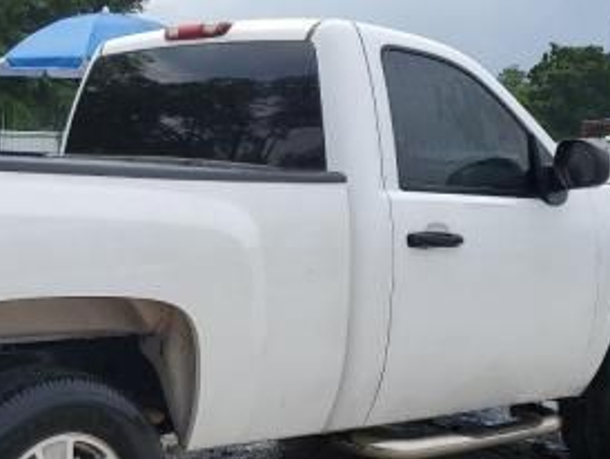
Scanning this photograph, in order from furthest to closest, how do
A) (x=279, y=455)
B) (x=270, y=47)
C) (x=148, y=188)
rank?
1. (x=279, y=455)
2. (x=270, y=47)
3. (x=148, y=188)

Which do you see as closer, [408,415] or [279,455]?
[408,415]

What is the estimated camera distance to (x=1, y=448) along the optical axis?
3.28 metres

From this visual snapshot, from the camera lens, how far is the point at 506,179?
497cm

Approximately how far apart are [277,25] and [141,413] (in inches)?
64.1

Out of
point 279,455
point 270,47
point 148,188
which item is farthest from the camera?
point 279,455

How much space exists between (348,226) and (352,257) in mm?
112

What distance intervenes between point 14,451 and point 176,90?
1.98 meters

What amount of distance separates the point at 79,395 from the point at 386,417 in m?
1.44

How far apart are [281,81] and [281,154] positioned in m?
0.27

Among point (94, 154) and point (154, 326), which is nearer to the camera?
point (154, 326)

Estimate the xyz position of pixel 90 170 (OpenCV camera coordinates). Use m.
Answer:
(-0.64, -0.18, 3.53)

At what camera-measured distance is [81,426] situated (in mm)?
3479

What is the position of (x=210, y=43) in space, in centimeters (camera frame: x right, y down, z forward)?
(-38, -73, 474)

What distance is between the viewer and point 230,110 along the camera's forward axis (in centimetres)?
462

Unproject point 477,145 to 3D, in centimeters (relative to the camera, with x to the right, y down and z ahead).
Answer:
(68, -33, 490)

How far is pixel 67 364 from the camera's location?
3944mm

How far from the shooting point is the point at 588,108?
64.8 meters

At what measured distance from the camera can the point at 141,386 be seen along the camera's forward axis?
4180 mm

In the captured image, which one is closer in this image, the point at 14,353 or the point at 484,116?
the point at 14,353

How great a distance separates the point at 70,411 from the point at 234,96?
64.2 inches

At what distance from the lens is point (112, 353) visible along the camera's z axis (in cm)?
408

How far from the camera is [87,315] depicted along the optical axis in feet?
12.4
